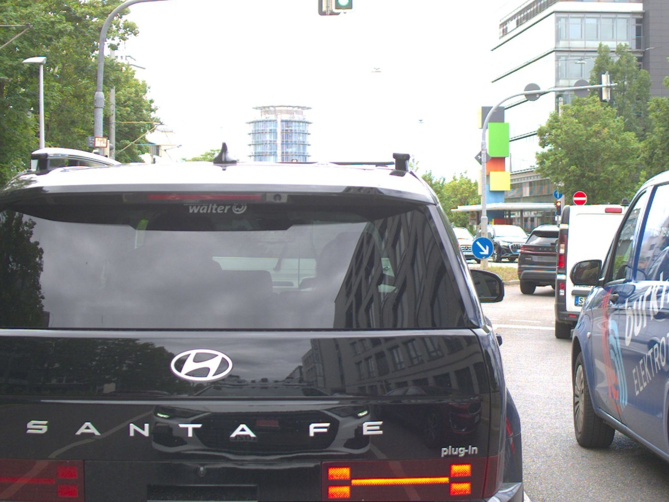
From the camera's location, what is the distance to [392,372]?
152 inches

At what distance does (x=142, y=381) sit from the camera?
3.82 m

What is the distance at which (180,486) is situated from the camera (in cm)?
376

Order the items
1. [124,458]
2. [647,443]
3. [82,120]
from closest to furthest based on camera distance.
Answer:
[124,458] < [647,443] < [82,120]

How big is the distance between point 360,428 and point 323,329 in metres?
0.31

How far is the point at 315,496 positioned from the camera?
378cm

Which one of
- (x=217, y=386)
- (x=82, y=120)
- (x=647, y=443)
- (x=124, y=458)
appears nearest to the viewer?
(x=124, y=458)

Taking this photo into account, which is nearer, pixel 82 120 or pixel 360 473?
pixel 360 473

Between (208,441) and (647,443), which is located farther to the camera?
(647,443)

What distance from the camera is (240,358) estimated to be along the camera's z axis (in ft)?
12.5

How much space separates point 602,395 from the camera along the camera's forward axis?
9.43 m

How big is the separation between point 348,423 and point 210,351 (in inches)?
16.5

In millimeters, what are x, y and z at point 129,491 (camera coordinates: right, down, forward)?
(-551, 643, 3868)

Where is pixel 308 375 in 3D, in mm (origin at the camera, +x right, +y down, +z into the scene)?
(-68, 331, 3836)

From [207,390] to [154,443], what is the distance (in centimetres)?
19

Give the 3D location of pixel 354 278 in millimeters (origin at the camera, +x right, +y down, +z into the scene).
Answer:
(56, 76, 4001)

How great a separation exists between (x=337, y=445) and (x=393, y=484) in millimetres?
184

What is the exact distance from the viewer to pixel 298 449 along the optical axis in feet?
12.6

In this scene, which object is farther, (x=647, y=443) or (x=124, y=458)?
(x=647, y=443)

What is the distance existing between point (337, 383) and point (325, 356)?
8 cm

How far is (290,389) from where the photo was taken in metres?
3.82

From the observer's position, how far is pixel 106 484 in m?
3.85

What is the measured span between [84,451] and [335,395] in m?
0.69
